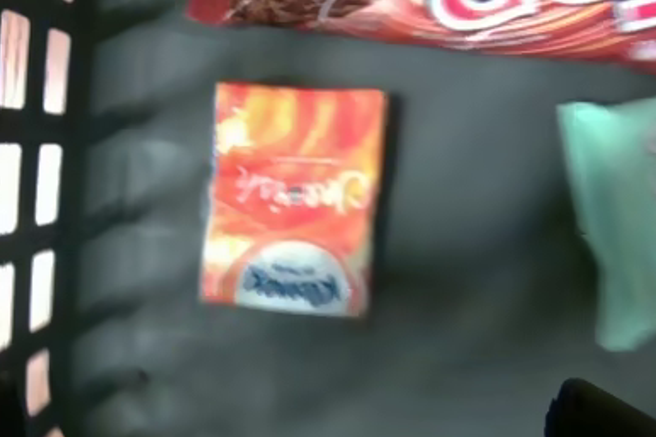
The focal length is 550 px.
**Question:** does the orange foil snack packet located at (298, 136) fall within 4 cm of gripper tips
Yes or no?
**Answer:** no

